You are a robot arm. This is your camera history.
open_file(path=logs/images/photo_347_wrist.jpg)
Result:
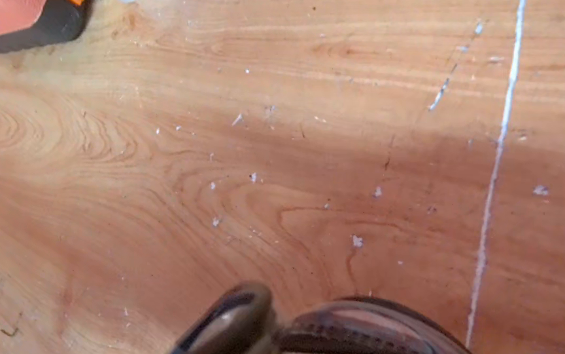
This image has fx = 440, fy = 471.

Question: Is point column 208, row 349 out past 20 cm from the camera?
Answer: no

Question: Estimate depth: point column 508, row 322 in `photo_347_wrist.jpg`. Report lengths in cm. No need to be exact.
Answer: Point column 508, row 322 in `photo_347_wrist.jpg` is at a depth of 12 cm.

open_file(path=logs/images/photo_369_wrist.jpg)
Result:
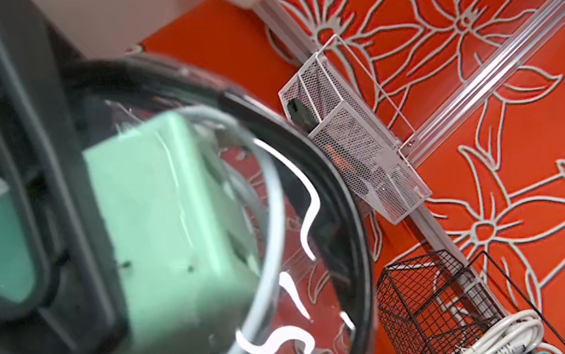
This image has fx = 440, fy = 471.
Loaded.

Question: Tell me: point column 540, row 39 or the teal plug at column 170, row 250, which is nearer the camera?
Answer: For point column 540, row 39 versus the teal plug at column 170, row 250, closer to the camera is the teal plug at column 170, row 250.

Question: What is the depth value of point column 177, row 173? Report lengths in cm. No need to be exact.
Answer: Along the camera's viewing axis, point column 177, row 173 is 8 cm out.

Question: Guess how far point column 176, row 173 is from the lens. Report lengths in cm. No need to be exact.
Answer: Measured from the camera, point column 176, row 173 is 8 cm away.

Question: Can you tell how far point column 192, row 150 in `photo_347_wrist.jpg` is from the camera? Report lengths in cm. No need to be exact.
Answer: Measured from the camera, point column 192, row 150 in `photo_347_wrist.jpg` is 24 cm away.

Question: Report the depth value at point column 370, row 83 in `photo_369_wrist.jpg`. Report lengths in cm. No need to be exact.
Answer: Point column 370, row 83 in `photo_369_wrist.jpg` lies at roughly 77 cm from the camera.

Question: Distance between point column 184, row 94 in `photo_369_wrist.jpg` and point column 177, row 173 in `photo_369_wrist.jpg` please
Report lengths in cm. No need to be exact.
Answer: The actual distance between point column 184, row 94 in `photo_369_wrist.jpg` and point column 177, row 173 in `photo_369_wrist.jpg` is close to 2 cm.

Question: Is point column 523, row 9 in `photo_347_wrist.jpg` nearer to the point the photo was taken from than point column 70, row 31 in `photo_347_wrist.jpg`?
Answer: yes

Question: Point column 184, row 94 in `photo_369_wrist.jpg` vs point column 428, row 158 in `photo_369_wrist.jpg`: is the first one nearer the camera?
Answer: yes

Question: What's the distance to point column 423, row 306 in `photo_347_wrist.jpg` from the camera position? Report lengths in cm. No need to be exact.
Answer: Relative to the camera, point column 423, row 306 in `photo_347_wrist.jpg` sits at a depth of 13 cm.

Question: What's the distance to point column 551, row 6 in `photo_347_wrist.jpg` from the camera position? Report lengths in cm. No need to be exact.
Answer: Looking through the camera, point column 551, row 6 in `photo_347_wrist.jpg` is about 14 cm away.

